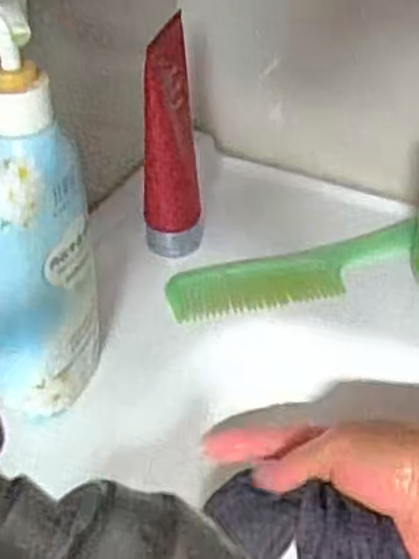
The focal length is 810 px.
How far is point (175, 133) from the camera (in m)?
0.499
